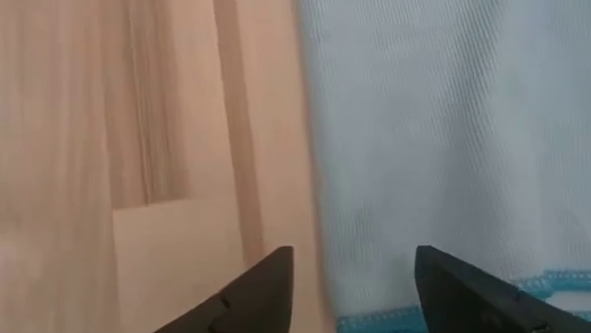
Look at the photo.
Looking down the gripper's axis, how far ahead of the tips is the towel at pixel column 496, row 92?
That'd be 42 millimetres.

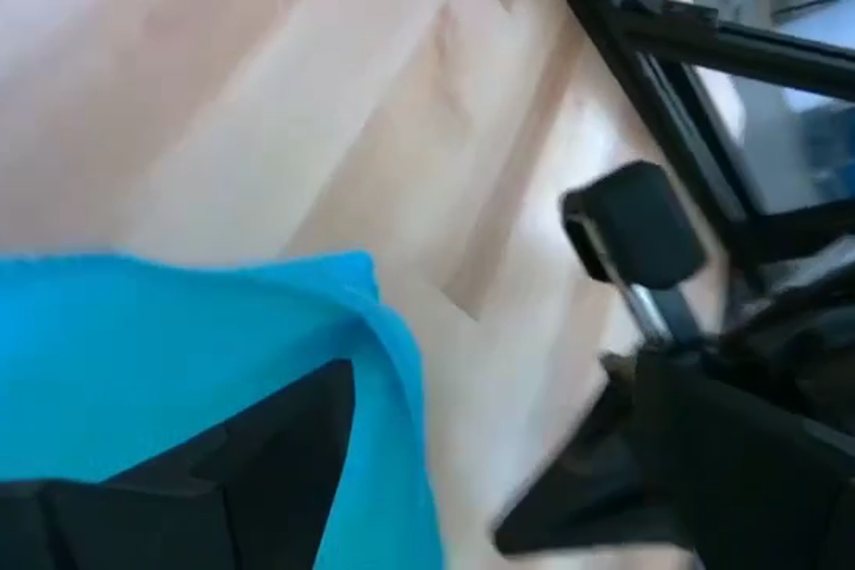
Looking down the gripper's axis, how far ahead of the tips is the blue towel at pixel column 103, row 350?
That'd be 23 millimetres.

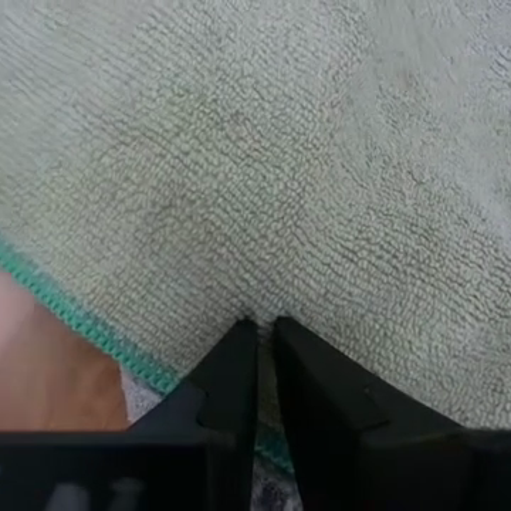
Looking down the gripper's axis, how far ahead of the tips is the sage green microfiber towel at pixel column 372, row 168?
That'd be 24 millimetres.

